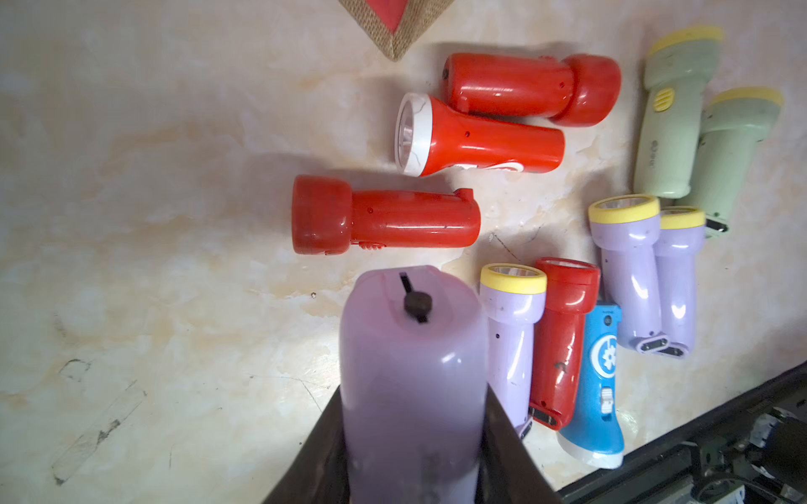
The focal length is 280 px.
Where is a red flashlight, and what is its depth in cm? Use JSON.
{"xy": [337, 217], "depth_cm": 15.8}
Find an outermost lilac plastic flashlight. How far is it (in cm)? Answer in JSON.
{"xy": [623, 217], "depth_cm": 21.2}
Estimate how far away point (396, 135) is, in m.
0.200
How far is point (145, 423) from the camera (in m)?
0.181
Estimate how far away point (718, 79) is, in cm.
28.1
